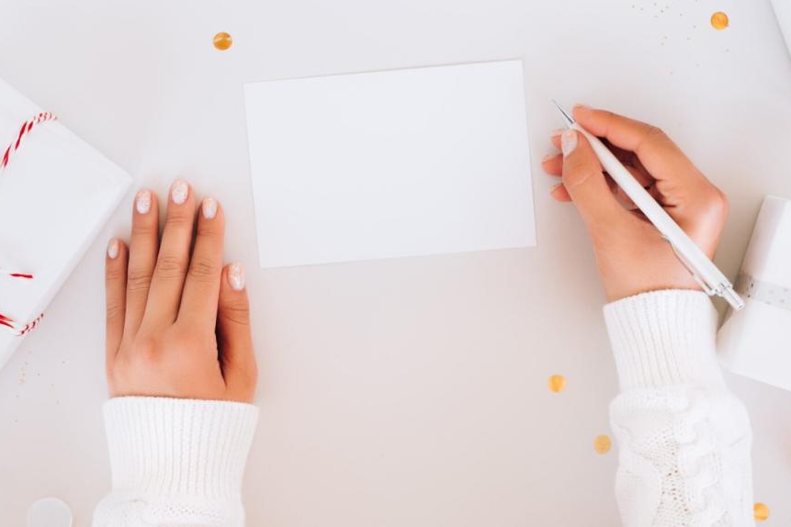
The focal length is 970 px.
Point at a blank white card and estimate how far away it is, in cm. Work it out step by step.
Position in the image: (390, 163)
Edges: (254, 175), (527, 152)
Size in the image = sqrt((527 - 254)^2 + (175 - 152)^2) = 274 px
Real size: about 17.8 cm
Distance from the camera = focal length * real size / size in the image = 970 * 17.8 / 274 = 63.0 cm
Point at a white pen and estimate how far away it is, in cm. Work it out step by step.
Position in the image: (662, 223)
Edges: (555, 100), (740, 309)
Size in the image = sqrt((740 - 555)^2 + (309 - 100)^2) = 279 px
Real size: about 16.8 cm
Distance from the camera = focal length * real size / size in the image = 970 * 16.8 / 279 = 58.4 cm
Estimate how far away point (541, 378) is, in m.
0.622
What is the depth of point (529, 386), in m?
0.622
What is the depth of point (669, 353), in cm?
57.9
